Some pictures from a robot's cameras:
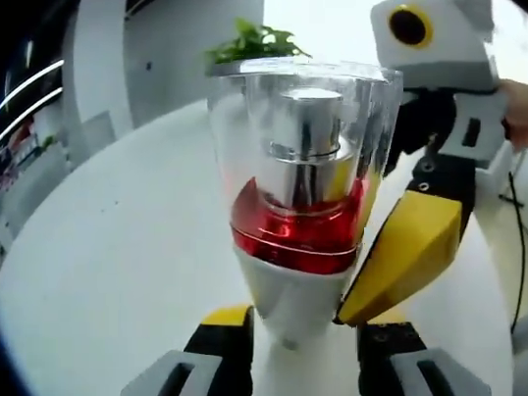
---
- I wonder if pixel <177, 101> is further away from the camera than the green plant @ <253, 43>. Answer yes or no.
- Yes.
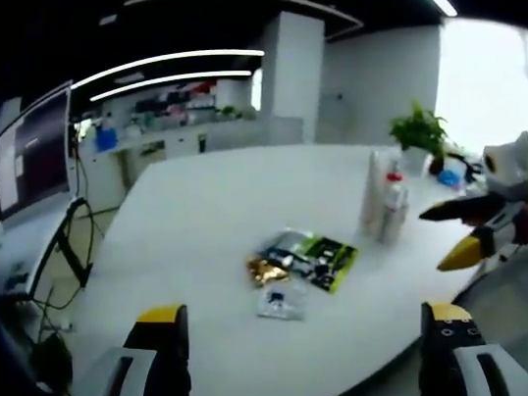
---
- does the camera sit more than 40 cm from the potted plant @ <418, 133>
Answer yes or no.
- Yes.
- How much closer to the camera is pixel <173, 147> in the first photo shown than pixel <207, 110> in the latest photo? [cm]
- 418.7 cm.
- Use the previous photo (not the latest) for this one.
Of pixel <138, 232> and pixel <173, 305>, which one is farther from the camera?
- Pixel <138, 232>.
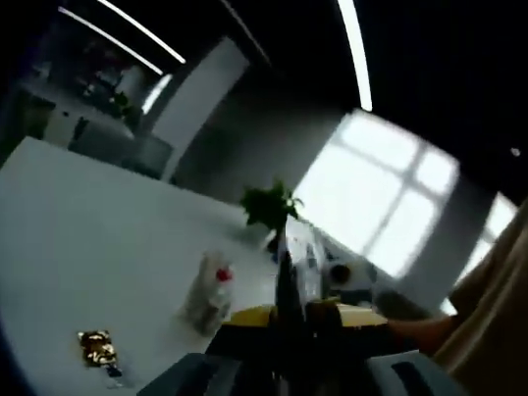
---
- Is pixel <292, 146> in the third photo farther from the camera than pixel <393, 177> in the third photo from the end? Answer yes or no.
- Yes.
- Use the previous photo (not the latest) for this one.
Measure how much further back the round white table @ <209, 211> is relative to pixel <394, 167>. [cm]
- 14.7 cm.
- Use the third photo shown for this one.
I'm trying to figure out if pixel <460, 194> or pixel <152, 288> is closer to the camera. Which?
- Pixel <152, 288>.
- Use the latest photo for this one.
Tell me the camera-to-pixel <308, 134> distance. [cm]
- 273.2 cm.
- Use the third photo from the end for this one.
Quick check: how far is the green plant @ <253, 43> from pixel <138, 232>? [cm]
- 68.4 cm.
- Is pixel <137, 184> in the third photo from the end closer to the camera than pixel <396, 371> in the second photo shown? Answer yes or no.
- No.
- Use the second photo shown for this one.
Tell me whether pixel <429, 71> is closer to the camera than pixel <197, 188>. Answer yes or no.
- No.
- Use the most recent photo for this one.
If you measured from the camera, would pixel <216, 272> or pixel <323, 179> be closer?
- Pixel <216, 272>.
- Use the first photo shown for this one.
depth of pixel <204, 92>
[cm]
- 216.7 cm.
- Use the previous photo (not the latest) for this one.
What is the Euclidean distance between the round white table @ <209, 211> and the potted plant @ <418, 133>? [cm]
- 101.2 cm.
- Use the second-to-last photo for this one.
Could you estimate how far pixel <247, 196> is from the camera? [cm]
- 58.0 cm.
